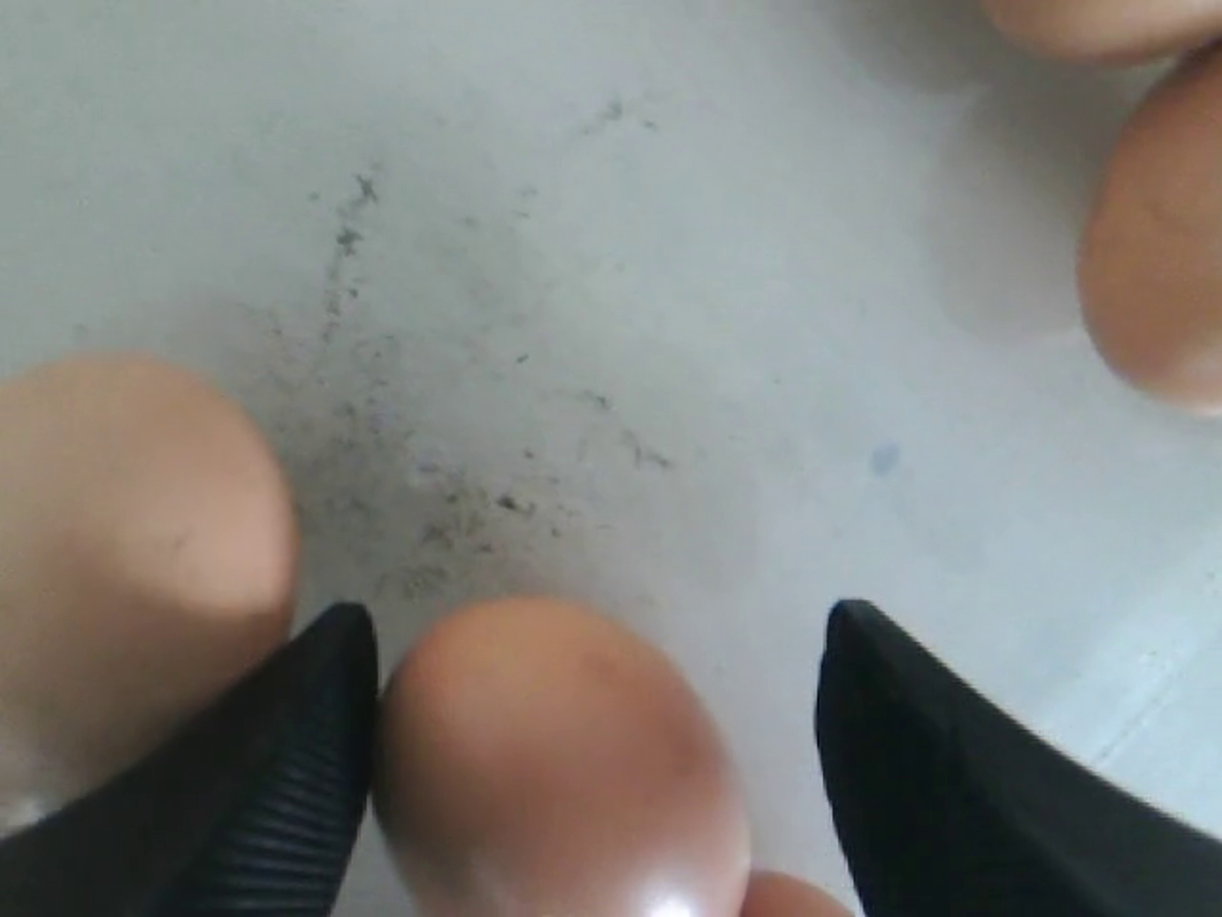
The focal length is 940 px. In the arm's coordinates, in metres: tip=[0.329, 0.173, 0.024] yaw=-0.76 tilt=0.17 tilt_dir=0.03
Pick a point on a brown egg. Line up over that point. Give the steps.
Brown egg: at (558, 778)
Where the gripper would land: (603, 669)
Offset right in the picture ≈ -0.008 m
Offset up in the picture ≈ 0.002 m
Picture right, in the arm's axes = (cos(yaw), sin(yaw)) = (cos(-0.76), sin(-0.76)) = (0.725, -0.689)
Picture up, in the arm's axes = (-sin(yaw), cos(yaw)) = (0.689, 0.725)
Move = offset right × picture right + offset up × picture up = -0.008 × (0.725, -0.689) + 0.002 × (0.689, 0.725) = (-0.004, 0.007) m
Target = tip + move = (0.329, 0.173) + (-0.004, 0.007) = (0.325, 0.180) m
Length of the move = √((-0.004)² + 0.007²) = 0.008 m
Lined up already (within 0.02 m)? 0.008 < 0.02, so yes
